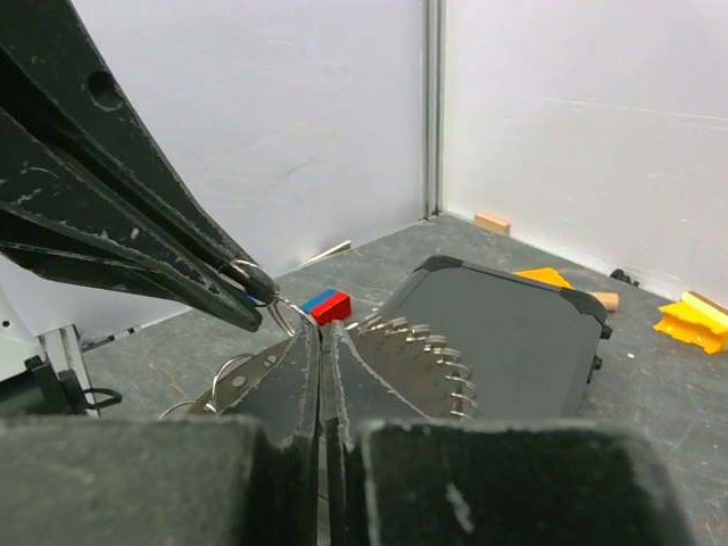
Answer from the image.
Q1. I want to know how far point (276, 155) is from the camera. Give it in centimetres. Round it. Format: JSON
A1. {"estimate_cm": 82}

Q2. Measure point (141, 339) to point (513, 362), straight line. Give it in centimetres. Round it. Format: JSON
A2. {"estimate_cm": 51}

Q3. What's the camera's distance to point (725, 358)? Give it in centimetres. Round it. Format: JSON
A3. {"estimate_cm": 59}

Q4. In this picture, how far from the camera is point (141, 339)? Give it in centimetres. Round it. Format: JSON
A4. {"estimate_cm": 68}

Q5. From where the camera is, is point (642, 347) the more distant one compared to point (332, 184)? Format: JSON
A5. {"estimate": false}

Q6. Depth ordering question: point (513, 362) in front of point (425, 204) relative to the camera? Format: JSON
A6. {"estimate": true}

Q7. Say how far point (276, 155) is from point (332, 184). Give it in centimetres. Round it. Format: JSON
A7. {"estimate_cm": 13}

